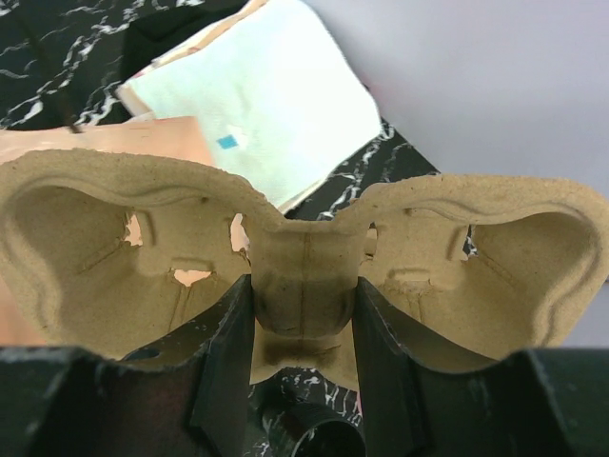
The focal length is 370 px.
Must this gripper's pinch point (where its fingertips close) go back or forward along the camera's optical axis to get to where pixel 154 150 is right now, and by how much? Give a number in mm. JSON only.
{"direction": "forward", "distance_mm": 77}

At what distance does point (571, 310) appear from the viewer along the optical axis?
136 millimetres

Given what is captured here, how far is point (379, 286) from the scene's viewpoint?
0.177m

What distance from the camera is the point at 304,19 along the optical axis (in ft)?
1.672

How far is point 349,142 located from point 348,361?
1.402 feet

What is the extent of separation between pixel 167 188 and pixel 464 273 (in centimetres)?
13.3

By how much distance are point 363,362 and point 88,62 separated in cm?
52.3

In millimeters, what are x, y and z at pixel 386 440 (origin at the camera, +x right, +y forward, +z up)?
(17, 78, -44)

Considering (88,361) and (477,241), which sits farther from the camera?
(477,241)

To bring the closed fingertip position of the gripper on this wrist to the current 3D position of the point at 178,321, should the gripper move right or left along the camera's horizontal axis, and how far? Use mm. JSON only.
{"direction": "left", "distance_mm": 56}

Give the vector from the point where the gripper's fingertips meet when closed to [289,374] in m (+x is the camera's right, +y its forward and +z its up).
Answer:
(-0.024, 0.369, -0.179)

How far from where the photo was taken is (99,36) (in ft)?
1.542

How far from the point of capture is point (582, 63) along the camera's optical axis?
39.3 cm

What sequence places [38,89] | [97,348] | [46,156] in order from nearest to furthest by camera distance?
1. [46,156]
2. [97,348]
3. [38,89]

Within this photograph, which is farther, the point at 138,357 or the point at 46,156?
the point at 46,156

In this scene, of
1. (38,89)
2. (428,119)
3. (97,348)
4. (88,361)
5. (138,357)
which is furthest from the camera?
(428,119)

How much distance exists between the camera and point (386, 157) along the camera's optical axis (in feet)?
2.053

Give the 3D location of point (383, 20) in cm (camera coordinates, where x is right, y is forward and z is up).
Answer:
(9.8, 47.8, 27.4)

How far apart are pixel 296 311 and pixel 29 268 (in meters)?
0.092

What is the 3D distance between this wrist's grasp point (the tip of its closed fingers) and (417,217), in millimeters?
54

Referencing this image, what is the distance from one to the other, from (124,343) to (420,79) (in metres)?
0.511

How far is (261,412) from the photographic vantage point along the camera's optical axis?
49.7 cm

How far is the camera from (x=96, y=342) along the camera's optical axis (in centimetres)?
14.9

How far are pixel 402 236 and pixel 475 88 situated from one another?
41.9 cm

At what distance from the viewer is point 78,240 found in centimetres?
14.0

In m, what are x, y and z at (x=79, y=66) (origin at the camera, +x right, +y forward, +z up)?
(-0.284, 0.457, 0.206)

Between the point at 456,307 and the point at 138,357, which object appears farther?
the point at 456,307
